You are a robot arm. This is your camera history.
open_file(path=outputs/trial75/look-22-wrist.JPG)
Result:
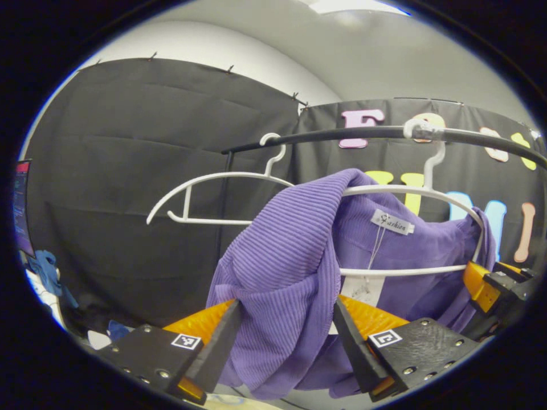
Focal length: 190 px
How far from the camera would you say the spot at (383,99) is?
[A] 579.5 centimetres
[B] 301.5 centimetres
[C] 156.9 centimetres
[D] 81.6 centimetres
D

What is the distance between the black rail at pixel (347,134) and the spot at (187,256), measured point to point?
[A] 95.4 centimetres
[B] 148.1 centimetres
A

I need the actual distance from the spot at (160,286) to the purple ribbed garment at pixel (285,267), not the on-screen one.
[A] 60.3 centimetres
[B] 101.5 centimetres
B

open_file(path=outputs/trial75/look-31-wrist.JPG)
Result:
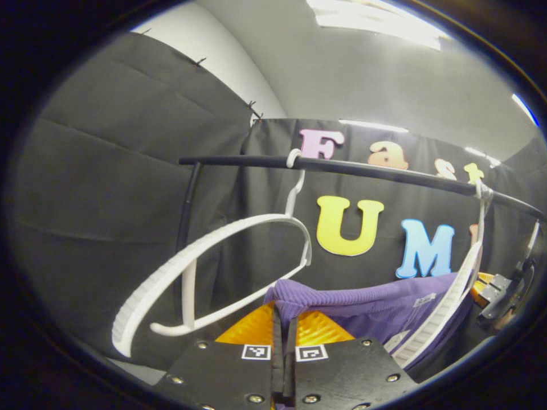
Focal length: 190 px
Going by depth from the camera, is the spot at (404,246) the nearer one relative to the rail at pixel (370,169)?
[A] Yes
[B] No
B

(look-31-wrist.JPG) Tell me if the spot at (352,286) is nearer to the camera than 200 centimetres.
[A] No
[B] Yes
B

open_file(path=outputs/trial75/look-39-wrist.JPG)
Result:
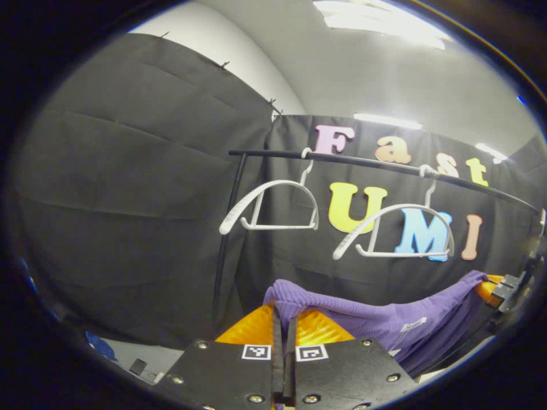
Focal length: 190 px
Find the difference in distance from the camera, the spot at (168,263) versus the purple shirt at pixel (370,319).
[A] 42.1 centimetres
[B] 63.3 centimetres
B

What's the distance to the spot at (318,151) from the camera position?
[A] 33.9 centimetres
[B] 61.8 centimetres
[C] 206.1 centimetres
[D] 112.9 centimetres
D

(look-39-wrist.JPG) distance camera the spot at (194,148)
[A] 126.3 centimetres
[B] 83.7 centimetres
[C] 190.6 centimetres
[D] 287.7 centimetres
B

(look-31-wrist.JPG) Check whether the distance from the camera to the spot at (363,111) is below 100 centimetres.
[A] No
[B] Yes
A

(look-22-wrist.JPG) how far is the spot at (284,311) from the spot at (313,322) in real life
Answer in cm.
2.9 centimetres.

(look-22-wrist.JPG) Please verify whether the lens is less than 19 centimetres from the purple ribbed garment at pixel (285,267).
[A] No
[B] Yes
B

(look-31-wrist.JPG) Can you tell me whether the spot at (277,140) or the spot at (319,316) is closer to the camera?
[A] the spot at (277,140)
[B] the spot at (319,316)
B

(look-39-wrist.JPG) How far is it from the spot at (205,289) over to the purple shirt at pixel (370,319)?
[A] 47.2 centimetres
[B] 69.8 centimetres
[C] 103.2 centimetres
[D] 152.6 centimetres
C

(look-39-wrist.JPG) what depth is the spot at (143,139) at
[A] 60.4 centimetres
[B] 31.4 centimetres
A

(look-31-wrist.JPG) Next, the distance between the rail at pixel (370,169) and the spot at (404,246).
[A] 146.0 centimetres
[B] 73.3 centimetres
B

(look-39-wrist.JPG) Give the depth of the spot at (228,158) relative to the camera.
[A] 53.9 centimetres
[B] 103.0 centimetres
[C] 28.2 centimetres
B

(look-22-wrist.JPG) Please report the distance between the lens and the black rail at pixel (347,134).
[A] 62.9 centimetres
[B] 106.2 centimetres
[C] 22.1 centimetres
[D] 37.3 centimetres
C

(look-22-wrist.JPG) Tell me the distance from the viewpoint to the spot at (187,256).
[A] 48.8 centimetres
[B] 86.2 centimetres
B

